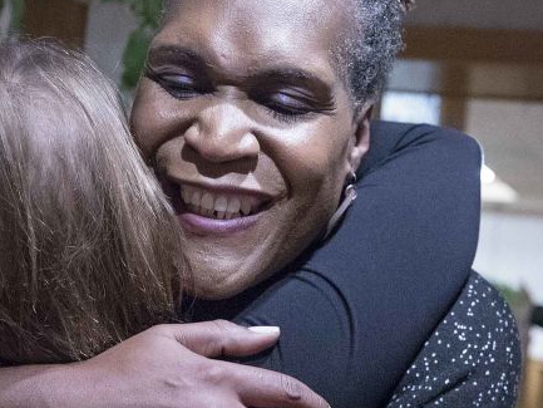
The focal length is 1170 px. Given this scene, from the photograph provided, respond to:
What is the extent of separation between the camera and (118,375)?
0.79 meters

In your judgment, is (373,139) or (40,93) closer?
(40,93)

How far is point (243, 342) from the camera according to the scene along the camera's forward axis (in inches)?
31.5

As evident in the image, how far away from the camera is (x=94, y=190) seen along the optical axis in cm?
80

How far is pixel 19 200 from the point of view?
78cm

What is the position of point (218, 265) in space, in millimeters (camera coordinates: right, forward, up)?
(-40, 887, -47)

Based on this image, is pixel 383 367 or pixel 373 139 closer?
pixel 383 367

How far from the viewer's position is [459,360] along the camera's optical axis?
921 millimetres

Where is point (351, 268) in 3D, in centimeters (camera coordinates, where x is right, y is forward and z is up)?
(6, 88, -5)

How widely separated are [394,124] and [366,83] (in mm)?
166

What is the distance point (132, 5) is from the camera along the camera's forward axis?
7.29ft

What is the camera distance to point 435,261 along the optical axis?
36.1 inches

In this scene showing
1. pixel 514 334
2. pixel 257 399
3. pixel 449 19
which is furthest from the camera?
pixel 449 19

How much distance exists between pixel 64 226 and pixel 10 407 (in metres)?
0.13

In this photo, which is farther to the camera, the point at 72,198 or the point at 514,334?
the point at 514,334

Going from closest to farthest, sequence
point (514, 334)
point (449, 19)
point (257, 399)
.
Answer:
point (257, 399) → point (514, 334) → point (449, 19)

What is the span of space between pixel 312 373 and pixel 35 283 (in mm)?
201

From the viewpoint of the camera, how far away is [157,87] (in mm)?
910

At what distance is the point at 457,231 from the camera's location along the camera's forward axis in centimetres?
95

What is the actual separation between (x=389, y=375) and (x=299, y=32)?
265 mm

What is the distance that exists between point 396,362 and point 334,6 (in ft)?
0.91

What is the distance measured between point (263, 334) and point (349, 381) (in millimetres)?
73

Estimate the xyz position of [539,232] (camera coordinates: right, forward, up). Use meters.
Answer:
(3.23, 14.00, -0.35)
